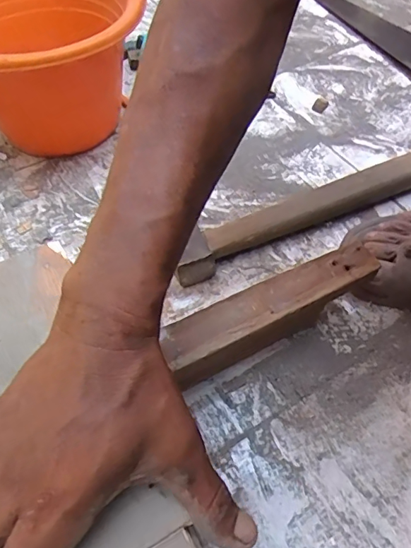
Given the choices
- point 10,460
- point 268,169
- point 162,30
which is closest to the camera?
point 10,460

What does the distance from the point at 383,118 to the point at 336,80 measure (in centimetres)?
10.0

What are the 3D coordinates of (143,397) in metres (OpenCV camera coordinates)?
(-0.030, 0.059, 0.221)

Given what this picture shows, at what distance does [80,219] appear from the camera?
491 millimetres

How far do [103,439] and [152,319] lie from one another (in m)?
0.059

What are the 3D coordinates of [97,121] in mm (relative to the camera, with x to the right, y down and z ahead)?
(-133, -190, 536)

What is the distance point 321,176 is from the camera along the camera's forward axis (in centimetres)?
53.2

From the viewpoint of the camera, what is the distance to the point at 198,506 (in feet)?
0.740

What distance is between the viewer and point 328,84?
632mm

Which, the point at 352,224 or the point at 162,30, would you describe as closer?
the point at 162,30

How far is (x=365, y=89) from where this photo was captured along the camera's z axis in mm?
625

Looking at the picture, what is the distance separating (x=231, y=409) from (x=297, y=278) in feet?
0.401

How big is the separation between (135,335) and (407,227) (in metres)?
0.340

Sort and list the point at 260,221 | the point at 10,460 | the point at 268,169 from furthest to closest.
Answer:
the point at 268,169
the point at 260,221
the point at 10,460

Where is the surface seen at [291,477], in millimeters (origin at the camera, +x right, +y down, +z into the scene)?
(65, 153, 352)

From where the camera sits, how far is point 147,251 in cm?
23.1

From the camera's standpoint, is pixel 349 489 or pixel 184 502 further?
pixel 349 489

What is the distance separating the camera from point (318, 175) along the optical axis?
0.532 meters

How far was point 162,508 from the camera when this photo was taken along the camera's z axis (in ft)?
0.763

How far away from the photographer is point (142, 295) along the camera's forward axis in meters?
0.228

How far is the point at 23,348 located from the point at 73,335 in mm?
73

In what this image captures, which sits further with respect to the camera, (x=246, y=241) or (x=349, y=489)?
(x=246, y=241)

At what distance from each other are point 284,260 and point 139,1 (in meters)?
0.307
